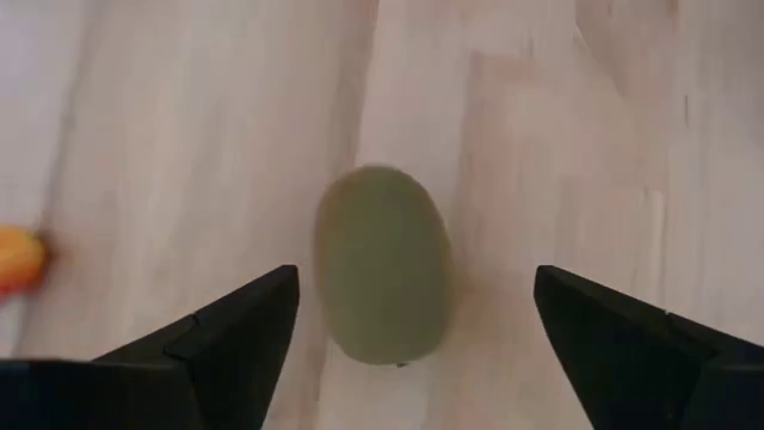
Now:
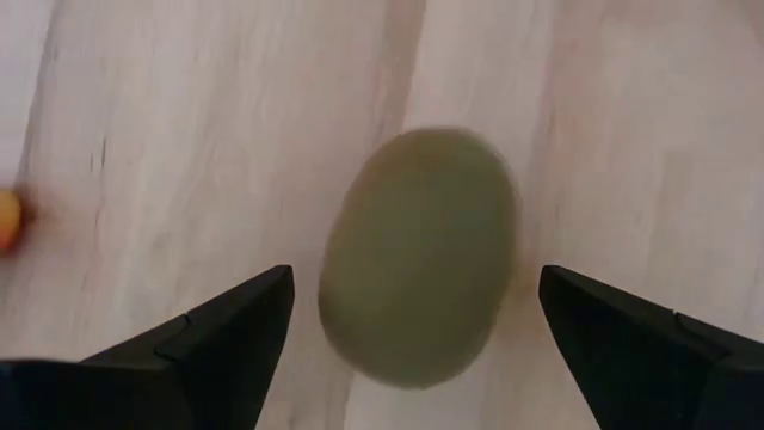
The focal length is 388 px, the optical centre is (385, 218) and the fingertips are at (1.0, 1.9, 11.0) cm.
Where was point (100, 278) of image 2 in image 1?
[109, 304]
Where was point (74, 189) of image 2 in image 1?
[87, 232]
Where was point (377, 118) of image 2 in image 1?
[332, 163]
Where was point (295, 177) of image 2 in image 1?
[269, 211]
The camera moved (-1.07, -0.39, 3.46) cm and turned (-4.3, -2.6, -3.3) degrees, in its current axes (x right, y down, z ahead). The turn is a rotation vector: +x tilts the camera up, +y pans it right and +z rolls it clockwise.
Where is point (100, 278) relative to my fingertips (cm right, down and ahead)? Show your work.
Same point in image 1: (109, 304)
Lens distortion: small
Corrected for the turn = (109, 304) rotated by (4.3, 2.6, 3.3) degrees = (134, 257)
Shift in x = 134 − 100 = 34 px
Pixels from centre = 134 − 385 = -251 px
Depth = (focal length × move right − pixels from centre × move ahead) / shift = (388 × (-1.07) − (-251) × 3.46) / 34 = (-415.16 − (-868.46)) / 34 = 453.3 / 34 = 13.3 cm
Right of the camera = (x − centre x) × depth / focal length = (100 − 385) × 13.3 / 388 = -9.8 cm
Down from the camera = (y − centre y) × depth / focal length = (278 − 218) × 13.3 / 388 = 2.1 cm
Offset = (right, down, depth) − fingertips = (-9.8, 2.1, 13.3) − (1.0, 1.9, 11.0) = (-10.8, 0.2, 2.3) cm
Between the fingers? no
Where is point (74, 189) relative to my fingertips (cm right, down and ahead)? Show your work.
Same point in image 1: (87, 232)
Lens distortion: small
Corrected for the turn = (87, 232) rotated by (4.3, 2.6, 3.3) degrees = (114, 187)
Shift in x = 114 − 74 = 40 px
Pixels from centre = 114 − 385 = -271 px
Depth = (focal length × move right − pixels from centre × move ahead) / shift = (388 × (-1.07) − (-271) × 3.46) / 40 = (-415.16 − (-937.66)) / 40 = 522.5 / 40 = 13.1 cm
Right of the camera = (x − centre x) × depth / focal length = (74 − 385) × 13.1 / 388 = -10.5 cm
Down from the camera = (y − centre y) × depth / focal length = (189 − 218) × 13.1 / 388 = -1.0 cm
Offset = (right, down, depth) − fingertips = (-10.5, -1.0, 13.1) − (1.0, 1.9, 11.0) = (-11.5, -2.9, 2.1) cm
Between the fingers? no
